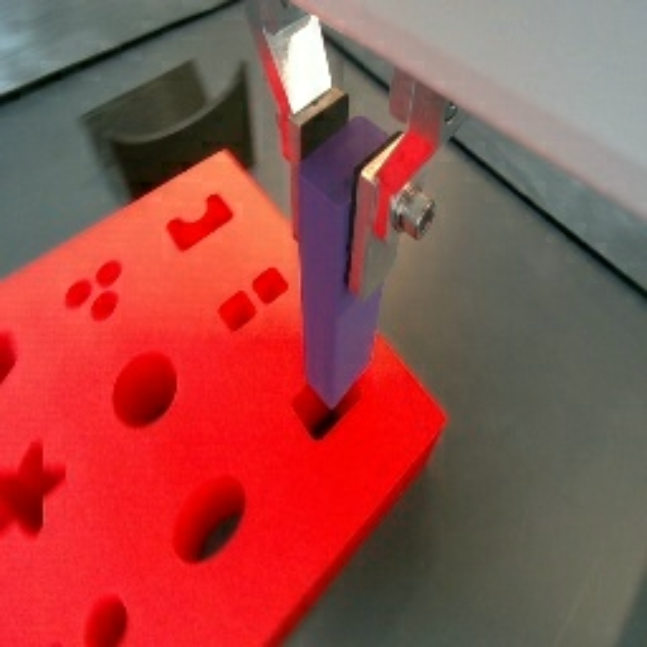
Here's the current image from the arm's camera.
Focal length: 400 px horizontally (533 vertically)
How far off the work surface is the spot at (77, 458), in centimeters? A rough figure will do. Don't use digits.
Five centimetres.

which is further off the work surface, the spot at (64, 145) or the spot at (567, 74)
The spot at (567, 74).

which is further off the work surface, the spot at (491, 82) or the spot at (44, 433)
The spot at (491, 82).

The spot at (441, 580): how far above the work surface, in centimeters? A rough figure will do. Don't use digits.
Zero centimetres.

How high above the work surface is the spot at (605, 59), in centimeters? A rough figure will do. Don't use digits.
Twenty-two centimetres.

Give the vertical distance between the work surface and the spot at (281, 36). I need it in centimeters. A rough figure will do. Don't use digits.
Nineteen centimetres.

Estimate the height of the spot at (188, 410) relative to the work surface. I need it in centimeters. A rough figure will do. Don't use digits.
Five centimetres.

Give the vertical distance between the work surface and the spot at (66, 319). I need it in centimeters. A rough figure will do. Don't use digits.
Five centimetres.

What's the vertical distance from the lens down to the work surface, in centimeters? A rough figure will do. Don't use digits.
Twenty-five centimetres.

